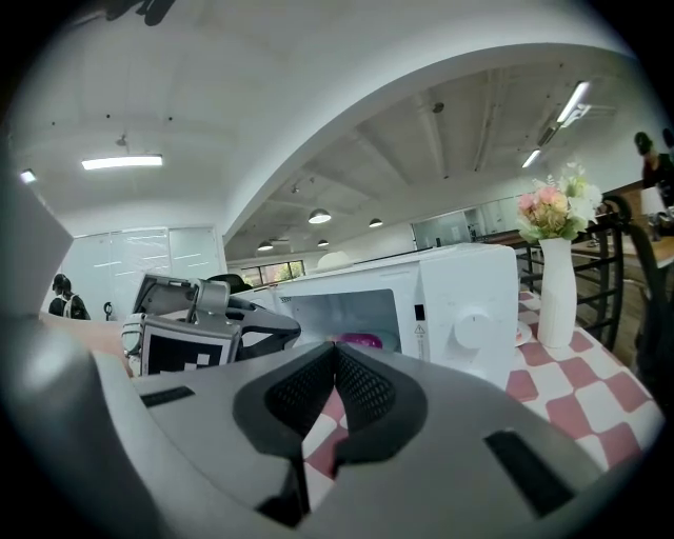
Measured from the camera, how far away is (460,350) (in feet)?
0.455

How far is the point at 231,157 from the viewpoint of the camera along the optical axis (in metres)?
2.295

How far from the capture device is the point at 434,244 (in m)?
4.983

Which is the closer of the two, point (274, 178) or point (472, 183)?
point (274, 178)

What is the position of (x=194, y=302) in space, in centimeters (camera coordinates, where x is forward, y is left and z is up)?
(10.6, 12.5, -3.0)

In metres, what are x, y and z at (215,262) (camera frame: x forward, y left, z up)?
(2.701, 2.495, 0.090)

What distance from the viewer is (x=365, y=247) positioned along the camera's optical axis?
5.686m

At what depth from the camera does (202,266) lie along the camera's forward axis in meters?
2.527

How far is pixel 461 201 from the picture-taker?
397.5cm

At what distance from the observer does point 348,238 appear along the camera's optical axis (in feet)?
19.268

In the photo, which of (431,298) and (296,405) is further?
(431,298)

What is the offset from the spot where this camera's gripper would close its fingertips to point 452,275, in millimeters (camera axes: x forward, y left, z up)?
(34, -119, 45)

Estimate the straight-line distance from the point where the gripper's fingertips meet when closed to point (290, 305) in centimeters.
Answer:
32.1

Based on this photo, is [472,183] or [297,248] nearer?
[472,183]

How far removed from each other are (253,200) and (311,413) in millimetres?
2464

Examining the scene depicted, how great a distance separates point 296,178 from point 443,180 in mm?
4321

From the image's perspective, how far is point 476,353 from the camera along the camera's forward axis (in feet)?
0.419

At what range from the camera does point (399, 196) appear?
4887 millimetres

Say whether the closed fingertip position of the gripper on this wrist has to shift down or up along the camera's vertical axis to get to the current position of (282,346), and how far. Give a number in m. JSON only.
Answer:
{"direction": "down", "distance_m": 0.050}

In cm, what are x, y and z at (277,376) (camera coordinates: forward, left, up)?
(6.2, 2.9, -5.0)

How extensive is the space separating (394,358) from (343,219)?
5.982m

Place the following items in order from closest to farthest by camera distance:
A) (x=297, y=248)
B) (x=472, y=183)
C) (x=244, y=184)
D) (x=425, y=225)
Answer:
(x=244, y=184)
(x=472, y=183)
(x=425, y=225)
(x=297, y=248)

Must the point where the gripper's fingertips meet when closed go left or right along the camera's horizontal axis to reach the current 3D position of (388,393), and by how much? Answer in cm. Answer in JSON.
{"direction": "right", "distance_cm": 2.8}

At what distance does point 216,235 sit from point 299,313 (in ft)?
11.156

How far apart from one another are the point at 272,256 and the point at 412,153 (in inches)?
208.74

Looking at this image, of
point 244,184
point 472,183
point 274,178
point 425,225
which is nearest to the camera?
point 274,178

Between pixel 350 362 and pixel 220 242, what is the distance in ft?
12.091
